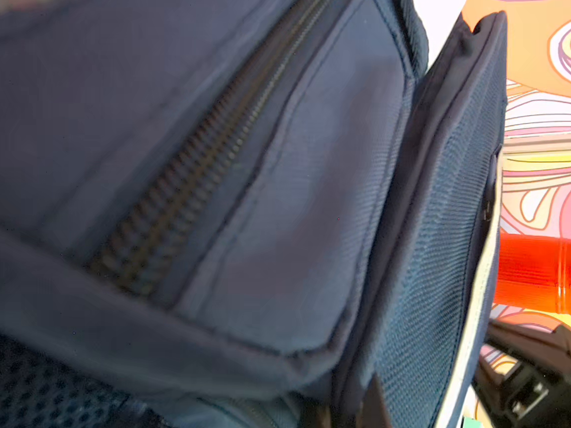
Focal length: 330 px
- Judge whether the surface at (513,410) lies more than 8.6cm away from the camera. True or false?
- True
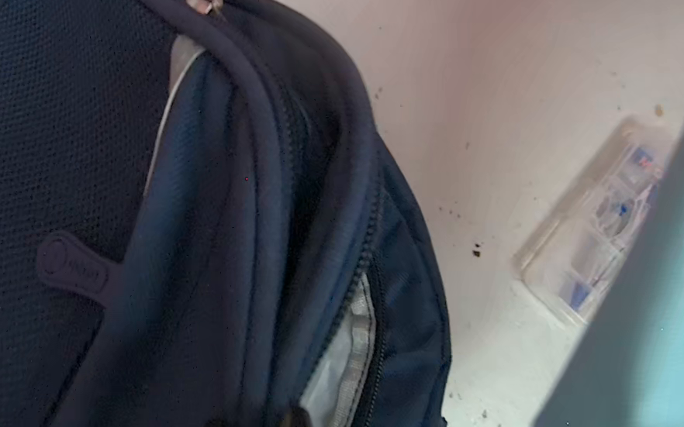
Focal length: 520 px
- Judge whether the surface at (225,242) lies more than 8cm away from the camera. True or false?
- True
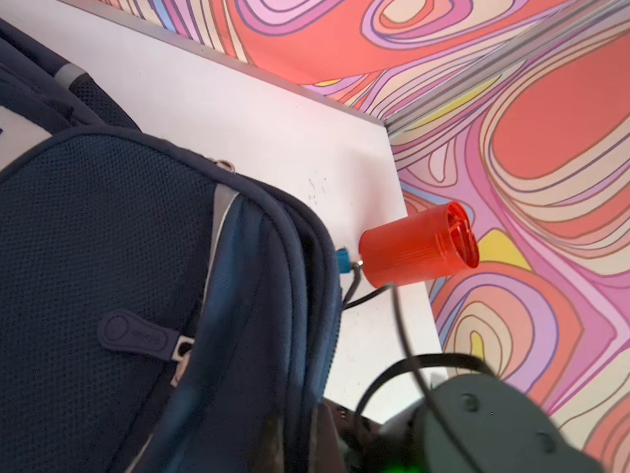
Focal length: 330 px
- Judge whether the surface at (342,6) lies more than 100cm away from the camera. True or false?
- False
